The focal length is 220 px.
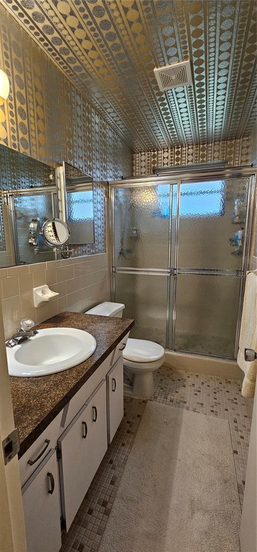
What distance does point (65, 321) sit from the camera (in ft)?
4.81

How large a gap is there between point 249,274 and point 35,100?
1.69 meters

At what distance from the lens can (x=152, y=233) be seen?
2.43 m

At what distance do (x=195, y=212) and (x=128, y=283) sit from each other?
1.06 metres

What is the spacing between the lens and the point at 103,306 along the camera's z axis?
7.07 ft

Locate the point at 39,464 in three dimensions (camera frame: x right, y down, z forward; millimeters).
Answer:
(-296, 625, 737)

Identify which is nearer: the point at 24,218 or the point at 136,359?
the point at 24,218

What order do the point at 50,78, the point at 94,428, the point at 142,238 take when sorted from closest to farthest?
the point at 94,428 → the point at 50,78 → the point at 142,238

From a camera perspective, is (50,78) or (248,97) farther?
(248,97)

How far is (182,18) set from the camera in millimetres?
1197

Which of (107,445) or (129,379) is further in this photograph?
(129,379)

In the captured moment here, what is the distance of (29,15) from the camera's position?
1176mm

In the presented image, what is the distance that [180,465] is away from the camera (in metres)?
1.39

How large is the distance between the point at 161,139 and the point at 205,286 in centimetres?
175

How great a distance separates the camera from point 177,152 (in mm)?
2789

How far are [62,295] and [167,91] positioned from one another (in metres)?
1.79

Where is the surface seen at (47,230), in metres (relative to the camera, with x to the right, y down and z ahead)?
(-0.54, -0.31, 1.49)

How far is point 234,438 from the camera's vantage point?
1585 mm

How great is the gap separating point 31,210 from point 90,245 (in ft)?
2.52

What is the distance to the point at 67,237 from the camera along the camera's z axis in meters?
1.63

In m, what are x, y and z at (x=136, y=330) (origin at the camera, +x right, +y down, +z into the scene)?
(0.10, 0.66, 2.68)

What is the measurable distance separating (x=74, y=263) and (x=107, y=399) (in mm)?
1014

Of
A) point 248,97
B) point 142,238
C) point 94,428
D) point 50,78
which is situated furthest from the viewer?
point 142,238
